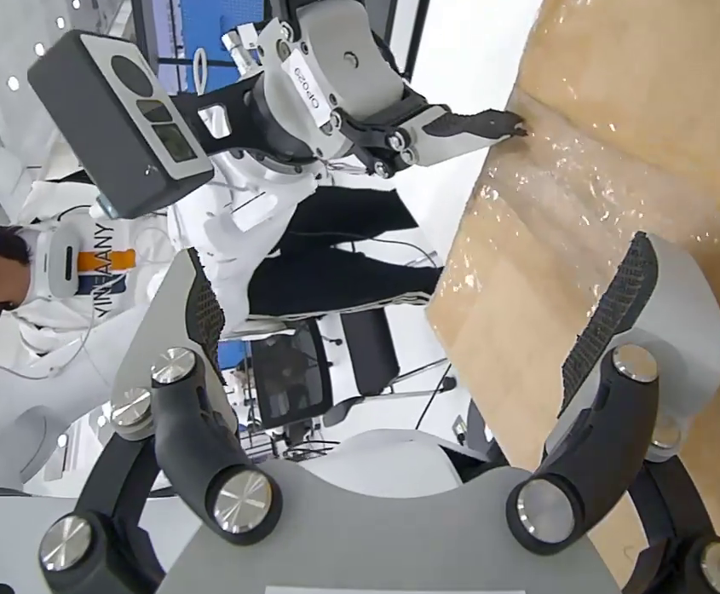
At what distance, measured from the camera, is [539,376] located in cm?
16.8

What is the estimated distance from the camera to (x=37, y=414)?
20.27 inches

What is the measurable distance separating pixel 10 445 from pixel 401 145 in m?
0.57

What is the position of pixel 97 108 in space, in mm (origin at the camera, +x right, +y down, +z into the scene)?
(-101, -71, 152)

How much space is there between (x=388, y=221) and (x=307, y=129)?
88.3cm

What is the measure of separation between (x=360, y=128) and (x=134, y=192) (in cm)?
9.7

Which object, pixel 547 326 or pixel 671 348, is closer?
pixel 671 348

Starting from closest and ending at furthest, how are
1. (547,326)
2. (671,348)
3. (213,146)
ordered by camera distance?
1. (671,348)
2. (547,326)
3. (213,146)

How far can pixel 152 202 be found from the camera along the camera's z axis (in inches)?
6.49

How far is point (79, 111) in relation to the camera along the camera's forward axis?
154 mm

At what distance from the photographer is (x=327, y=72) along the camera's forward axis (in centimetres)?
17.8

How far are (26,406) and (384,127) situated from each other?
0.54m

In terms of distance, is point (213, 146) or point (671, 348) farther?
point (213, 146)

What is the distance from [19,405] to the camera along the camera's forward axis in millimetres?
503

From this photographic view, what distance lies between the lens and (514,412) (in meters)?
0.19

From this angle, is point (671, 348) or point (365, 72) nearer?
point (671, 348)

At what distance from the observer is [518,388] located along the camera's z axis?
182mm

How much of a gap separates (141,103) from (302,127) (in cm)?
7.5

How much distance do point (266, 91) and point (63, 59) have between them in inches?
3.54

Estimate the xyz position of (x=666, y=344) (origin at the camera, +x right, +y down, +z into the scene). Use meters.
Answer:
(0.054, 0.009, 0.068)

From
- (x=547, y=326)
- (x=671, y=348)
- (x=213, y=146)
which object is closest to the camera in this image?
(x=671, y=348)

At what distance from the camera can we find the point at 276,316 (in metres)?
1.05

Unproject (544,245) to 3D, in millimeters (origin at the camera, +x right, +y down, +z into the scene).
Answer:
(70, -19, 151)
